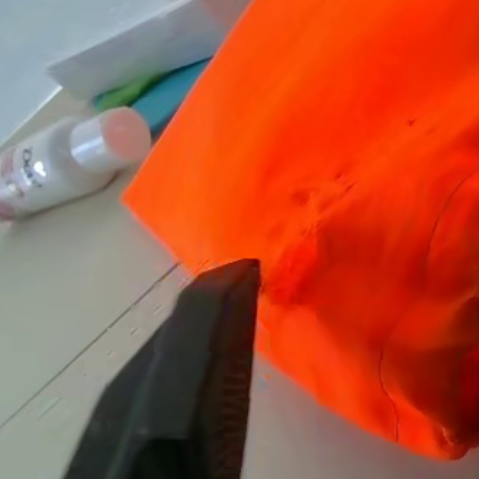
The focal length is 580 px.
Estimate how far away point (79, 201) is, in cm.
30.8
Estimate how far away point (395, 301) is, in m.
0.087
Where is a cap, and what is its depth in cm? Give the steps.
Position in the image: (111, 141)
Endpoints: (72, 155), (147, 128)
Size in the image = sqrt((147 - 72)**2 + (155 - 128)**2) = 80 px
Actual size ~ 3.9 cm
Depth = focal length * actual size / size in the image = 580 * 3.9 / 80 = 28.3 cm
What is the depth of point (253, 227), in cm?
13.5
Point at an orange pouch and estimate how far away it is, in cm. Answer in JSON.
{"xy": [440, 38], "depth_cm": 12.4}
